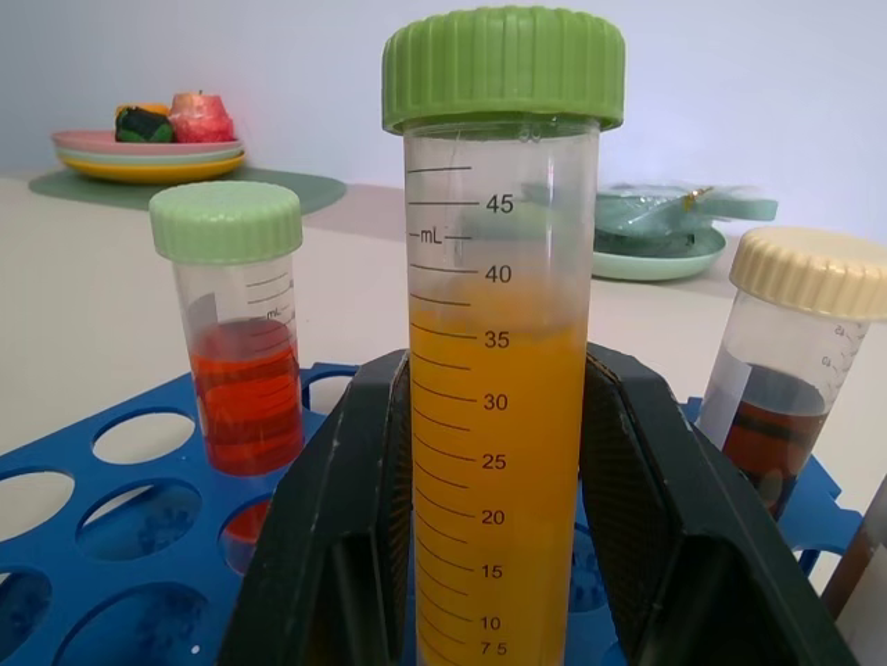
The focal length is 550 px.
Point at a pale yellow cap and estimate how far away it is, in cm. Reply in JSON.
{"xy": [814, 271], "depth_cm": 11.6}
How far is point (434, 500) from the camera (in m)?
0.085
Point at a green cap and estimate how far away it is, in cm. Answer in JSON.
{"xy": [226, 222], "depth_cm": 11.9}
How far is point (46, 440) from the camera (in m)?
0.155
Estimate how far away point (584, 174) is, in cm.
7.5
